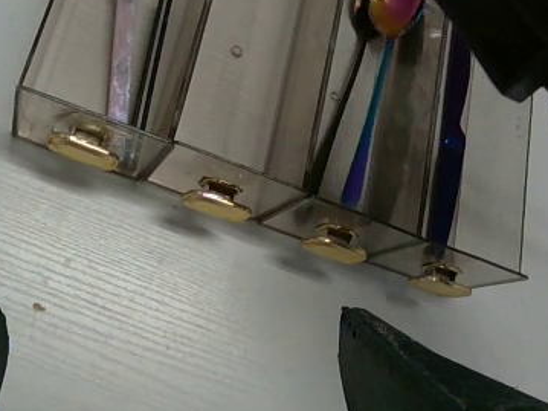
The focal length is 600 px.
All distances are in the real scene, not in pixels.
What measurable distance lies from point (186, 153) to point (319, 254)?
11.3 centimetres

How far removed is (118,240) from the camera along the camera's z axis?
13.51 inches

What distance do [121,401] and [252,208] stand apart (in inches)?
5.36

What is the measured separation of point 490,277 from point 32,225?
28.2 cm

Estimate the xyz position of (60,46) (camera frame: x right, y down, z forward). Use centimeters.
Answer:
(-12.9, -9.6, 35.6)

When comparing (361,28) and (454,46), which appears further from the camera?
(454,46)

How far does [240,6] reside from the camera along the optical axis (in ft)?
1.39

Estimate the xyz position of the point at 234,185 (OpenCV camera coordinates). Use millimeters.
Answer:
(-22, -11, 336)

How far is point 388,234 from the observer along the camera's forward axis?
362 mm

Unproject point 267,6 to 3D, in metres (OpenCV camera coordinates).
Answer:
(-0.005, -0.139, 0.435)

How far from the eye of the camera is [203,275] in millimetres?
362

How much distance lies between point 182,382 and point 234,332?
0.147 feet

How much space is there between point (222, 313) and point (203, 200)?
74 mm

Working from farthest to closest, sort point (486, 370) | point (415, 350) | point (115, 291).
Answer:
point (486, 370)
point (115, 291)
point (415, 350)

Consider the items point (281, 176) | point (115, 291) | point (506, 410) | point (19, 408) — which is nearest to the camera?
point (506, 410)

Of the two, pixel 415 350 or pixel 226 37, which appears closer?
pixel 415 350

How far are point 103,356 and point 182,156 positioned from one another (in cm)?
12.0

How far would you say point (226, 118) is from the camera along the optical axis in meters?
0.40

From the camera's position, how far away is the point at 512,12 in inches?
10.71

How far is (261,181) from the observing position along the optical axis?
327 millimetres

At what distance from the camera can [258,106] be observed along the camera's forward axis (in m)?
0.41

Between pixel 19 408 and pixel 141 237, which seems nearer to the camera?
pixel 19 408

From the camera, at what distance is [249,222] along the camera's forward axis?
386 millimetres
